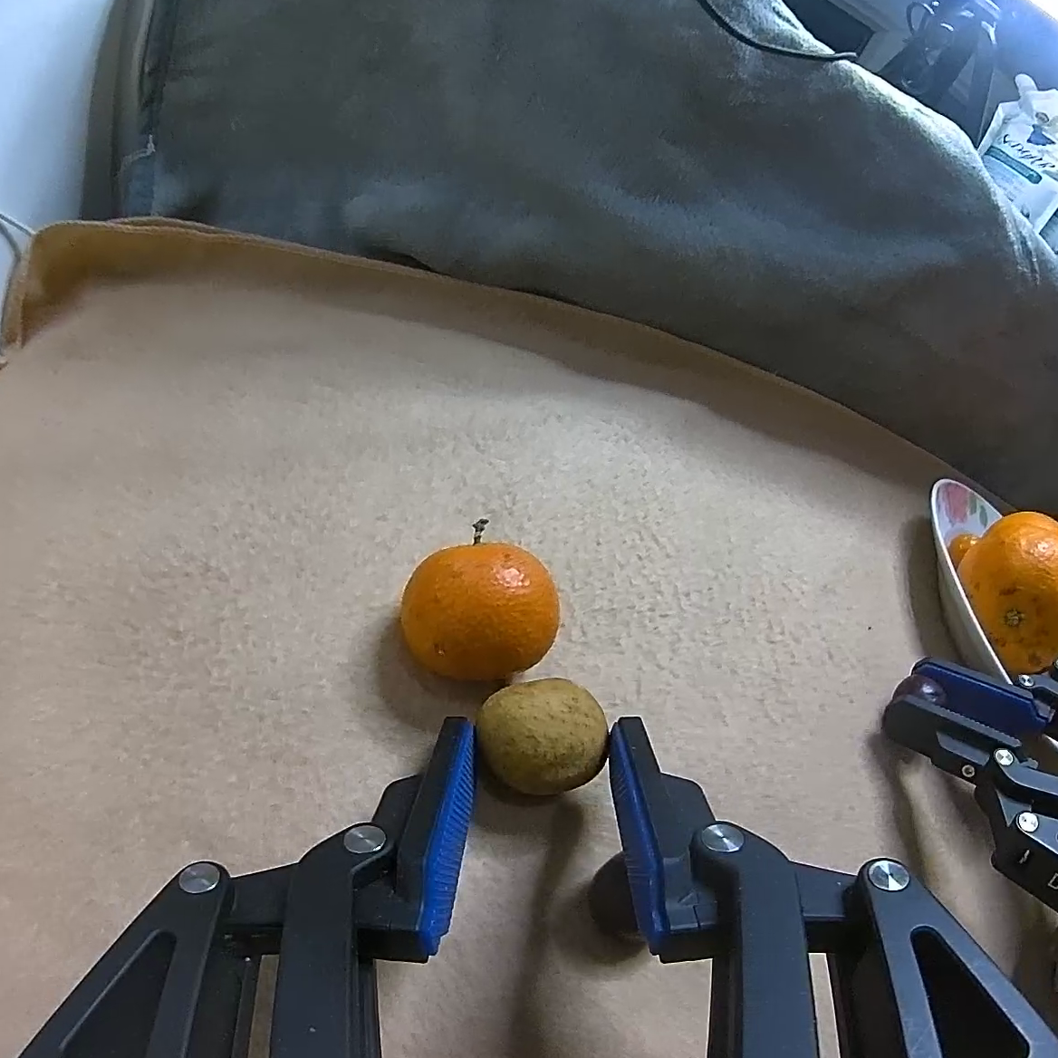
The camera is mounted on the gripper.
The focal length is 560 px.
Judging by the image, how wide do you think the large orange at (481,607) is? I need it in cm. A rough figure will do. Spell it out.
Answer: four centimetres
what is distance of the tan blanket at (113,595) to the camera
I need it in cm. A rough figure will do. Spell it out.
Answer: eleven centimetres
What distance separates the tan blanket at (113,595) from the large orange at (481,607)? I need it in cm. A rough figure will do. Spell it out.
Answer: ten centimetres
